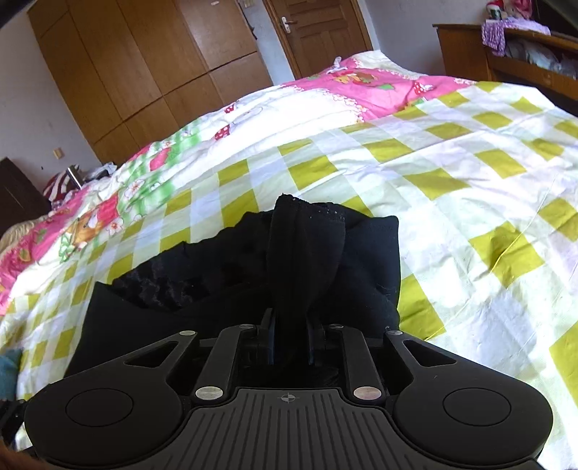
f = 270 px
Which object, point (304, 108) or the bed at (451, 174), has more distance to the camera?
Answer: point (304, 108)
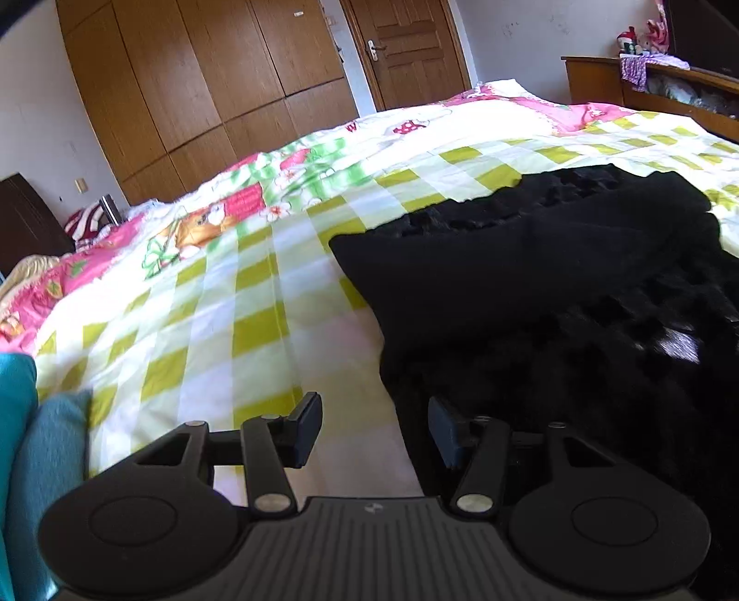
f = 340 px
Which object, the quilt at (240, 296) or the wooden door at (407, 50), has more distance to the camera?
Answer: the wooden door
